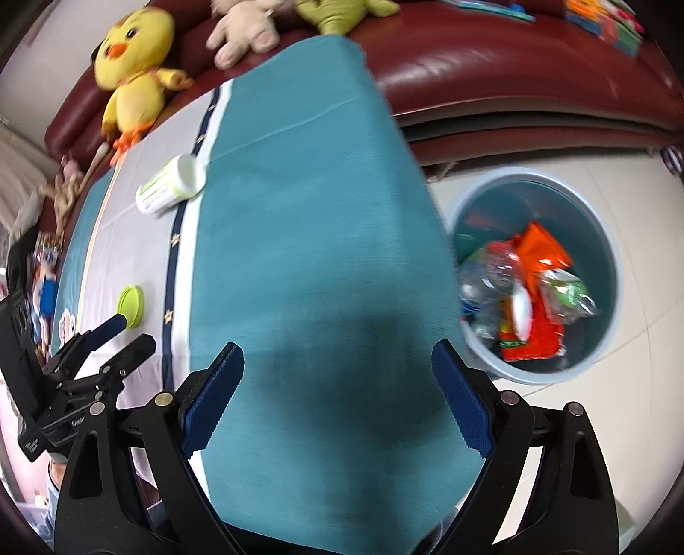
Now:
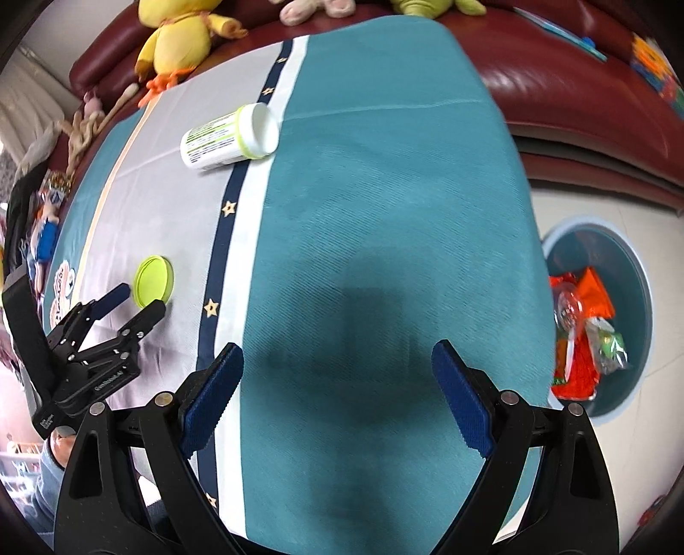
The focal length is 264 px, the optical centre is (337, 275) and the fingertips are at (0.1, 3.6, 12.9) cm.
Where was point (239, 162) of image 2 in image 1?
[181, 202]
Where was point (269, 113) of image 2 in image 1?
[195, 160]
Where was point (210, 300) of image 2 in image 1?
[167, 312]
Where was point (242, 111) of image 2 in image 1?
[170, 163]
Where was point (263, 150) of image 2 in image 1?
[194, 190]
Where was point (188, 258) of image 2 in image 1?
[152, 284]
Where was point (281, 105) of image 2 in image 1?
[207, 150]
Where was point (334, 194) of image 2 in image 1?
[239, 212]
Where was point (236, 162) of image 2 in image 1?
[178, 202]
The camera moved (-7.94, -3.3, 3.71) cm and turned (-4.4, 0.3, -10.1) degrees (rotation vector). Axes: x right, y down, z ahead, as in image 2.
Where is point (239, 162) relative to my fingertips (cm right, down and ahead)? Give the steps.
Same point in image 1: (181, 202)
Lens distortion: too large to triangulate
Depth by eye: about 23.3 cm
Right of the camera: about -9.8 cm
Down from the camera: about -11.3 cm
From the fingertips = (right, down, depth) - fingertips = (-9.8, -11.3, 23.3) - (0.1, 3.6, 12.9) = (-9.9, -14.9, 10.4) cm
Is that point where the fingertips would close? no
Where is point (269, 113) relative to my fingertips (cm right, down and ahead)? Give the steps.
Same point in image 1: (195, 160)
Lens distortion: too large to triangulate
Depth by eye: about 21.0 cm
Right of the camera: about -6.5 cm
Down from the camera: about -15.4 cm
From the fingertips = (right, down, depth) - fingertips = (-6.5, -15.4, 21.0) - (0.1, 3.6, 12.9) = (-6.6, -19.0, 8.1) cm
Is that point where the fingertips would close? no
